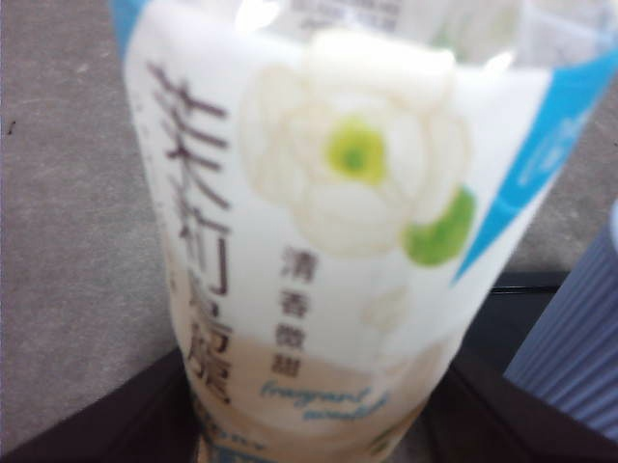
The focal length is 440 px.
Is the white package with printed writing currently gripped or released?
Gripped
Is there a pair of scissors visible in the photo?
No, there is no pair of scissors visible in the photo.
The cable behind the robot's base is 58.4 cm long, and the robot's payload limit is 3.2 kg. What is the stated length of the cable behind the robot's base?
The cable behind the robot's base is stated to be 58.4 cm long.
How much distance lies between the flower-printed bottle at (328,242) and the point at (565,212), point to point?
Estimated: 30.8 cm.
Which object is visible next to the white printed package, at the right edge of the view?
A pale blue ribbed object
